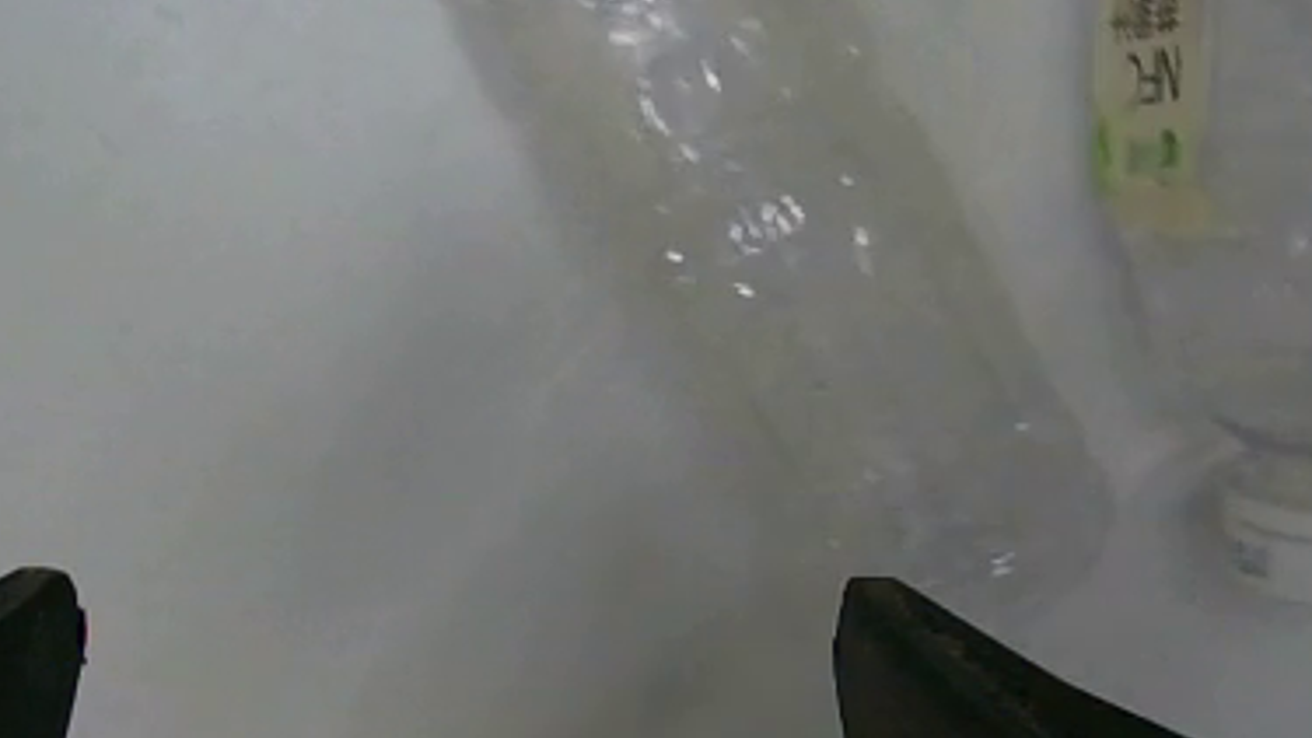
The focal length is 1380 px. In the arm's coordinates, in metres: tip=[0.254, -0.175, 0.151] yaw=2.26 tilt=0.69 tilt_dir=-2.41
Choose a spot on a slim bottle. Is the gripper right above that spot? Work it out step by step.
Slim bottle: at (753, 194)
Going straight down, the gripper lands at: (503, 397)
Error right in the picture: about 0.050 m
Error up in the picture: about 0.042 m
Picture right, in the arm's axes = (cos(yaw), sin(yaw)) = (cos(2.26), sin(2.26)) = (-0.636, 0.772)
Picture up, in the arm's axes = (-sin(yaw), cos(yaw)) = (-0.772, -0.636)
Move = error right * picture right + error up * picture up = 0.050 * (-0.636, 0.772) + 0.042 * (-0.772, -0.636) = (-0.064, 0.012) m
Target = tip + move = (0.254, -0.175) + (-0.064, 0.012) = (0.190, -0.163) m
Distance to move = sqrt((-0.064)^2 + 0.012^2) = 0.065 m
Lined up (within 0.02 m)? 0.065 >= 0.02, so no
